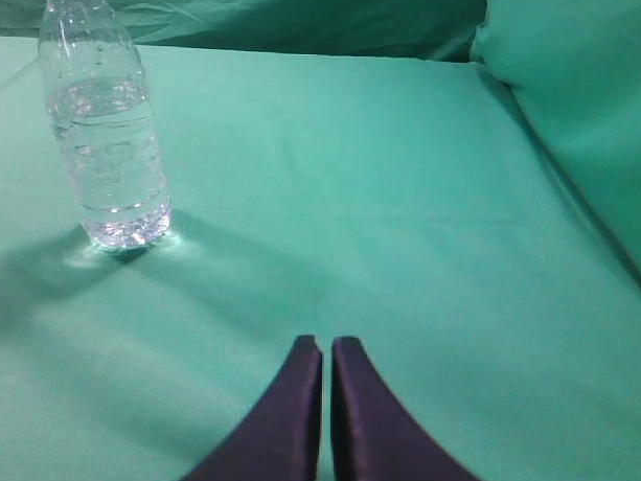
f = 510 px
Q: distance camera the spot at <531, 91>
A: Maybe 49.1 centimeters.
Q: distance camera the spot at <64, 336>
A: Maybe 29.7 centimeters.
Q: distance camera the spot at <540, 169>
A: Maybe 44.5 centimeters.
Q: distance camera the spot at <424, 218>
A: Maybe 38.7 centimeters.
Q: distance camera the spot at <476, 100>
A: Maybe 54.9 centimeters.
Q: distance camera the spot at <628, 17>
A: Maybe 33.5 centimeters.
